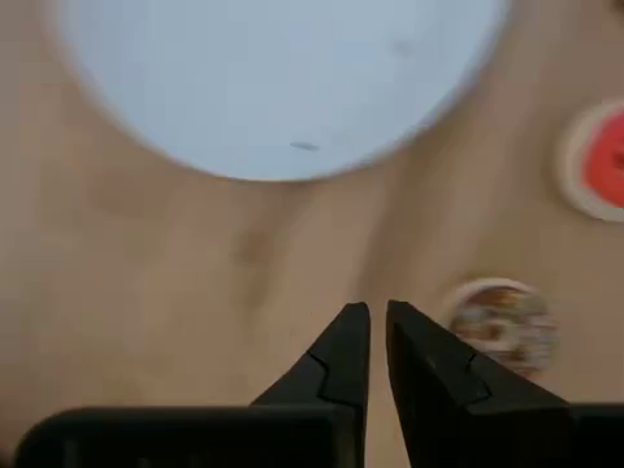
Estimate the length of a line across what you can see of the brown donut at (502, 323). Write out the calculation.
Actual size ≈ 5.2 cm
Edge pixels: (456, 288), (553, 348)
Apparent size = √((553 − 456)² + (348 − 288)²) = 114 px
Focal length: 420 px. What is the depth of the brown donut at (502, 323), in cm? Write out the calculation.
Distance = focal length × actual size / apparent size = 420 × 5.2 / 114 = 19.2 cm
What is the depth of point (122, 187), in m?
0.196
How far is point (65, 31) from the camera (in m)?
0.171
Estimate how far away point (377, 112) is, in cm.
17.2
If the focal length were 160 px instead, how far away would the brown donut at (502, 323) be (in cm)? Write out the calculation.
Distance = focal length × actual size / apparent size = 160 × 5.2 / 114 = 7.3 cm
